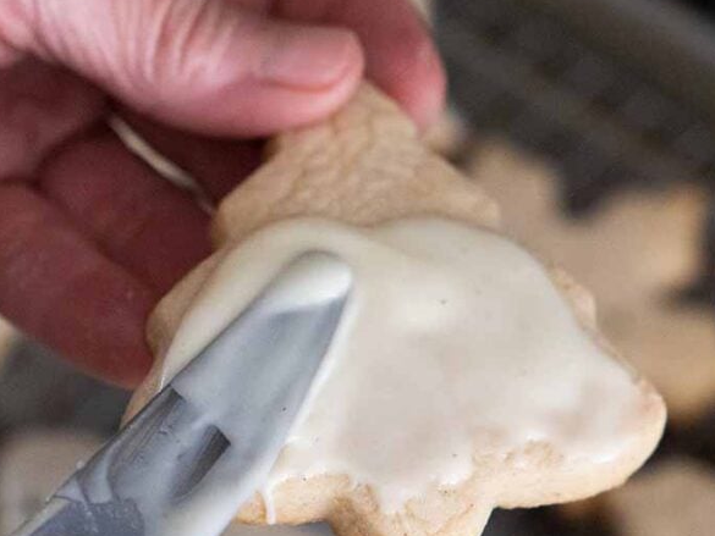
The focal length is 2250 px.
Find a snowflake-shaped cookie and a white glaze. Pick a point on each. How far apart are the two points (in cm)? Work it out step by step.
Snowflake-shaped cookie: at (630, 275), depth ≈ 42.0 cm
White glaze: at (429, 357), depth ≈ 28.8 cm
Difference across the image ≈ 4.2 cm
Depth difference = 42.0 - 28.8 = 13.2 cm
Straight-line distance = √(difference across the image² + depth difference²) = √(4.2² + 13.2²) = 13.9 cm
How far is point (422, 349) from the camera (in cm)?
28.9
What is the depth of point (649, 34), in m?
0.45
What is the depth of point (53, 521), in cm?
27.2
